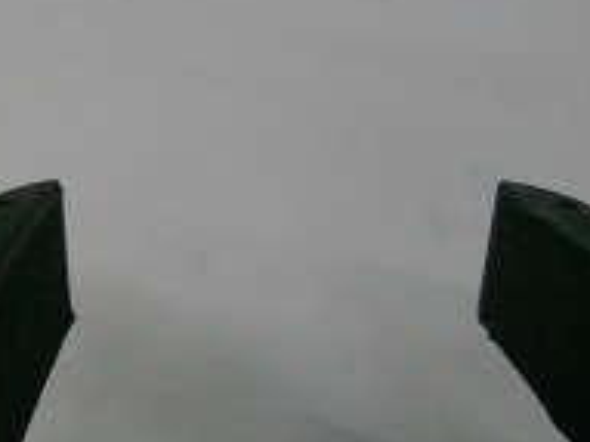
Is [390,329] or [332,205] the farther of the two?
[332,205]

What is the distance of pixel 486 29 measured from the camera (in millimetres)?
212

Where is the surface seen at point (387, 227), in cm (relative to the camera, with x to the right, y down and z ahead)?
(2.1, 0.1, 15.8)

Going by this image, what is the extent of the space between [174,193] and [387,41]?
86mm

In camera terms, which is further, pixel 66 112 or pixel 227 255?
pixel 66 112

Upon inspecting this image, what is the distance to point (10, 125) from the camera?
0.173m

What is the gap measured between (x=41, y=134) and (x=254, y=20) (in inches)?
3.07

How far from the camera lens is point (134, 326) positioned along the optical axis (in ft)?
0.449

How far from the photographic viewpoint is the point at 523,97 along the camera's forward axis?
7.52 inches

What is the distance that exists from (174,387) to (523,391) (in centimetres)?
6.7

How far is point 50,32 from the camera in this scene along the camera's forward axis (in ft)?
0.662

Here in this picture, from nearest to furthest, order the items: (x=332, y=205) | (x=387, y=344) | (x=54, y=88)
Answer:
(x=387, y=344)
(x=332, y=205)
(x=54, y=88)

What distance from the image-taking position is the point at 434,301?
14.6 cm

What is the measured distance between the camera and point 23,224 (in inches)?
3.16

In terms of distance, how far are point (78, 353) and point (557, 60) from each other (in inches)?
6.17

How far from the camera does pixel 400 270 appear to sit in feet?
0.495

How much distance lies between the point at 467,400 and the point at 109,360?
0.069 meters

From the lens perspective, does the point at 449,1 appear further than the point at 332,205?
Yes

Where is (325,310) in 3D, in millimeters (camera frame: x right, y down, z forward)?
(6, 19, 143)

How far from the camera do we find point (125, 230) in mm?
153

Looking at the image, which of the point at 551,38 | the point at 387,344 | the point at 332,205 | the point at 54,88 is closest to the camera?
the point at 387,344

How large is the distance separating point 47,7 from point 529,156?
153 mm

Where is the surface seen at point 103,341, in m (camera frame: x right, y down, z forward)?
(-0.039, 0.025, 0.134)
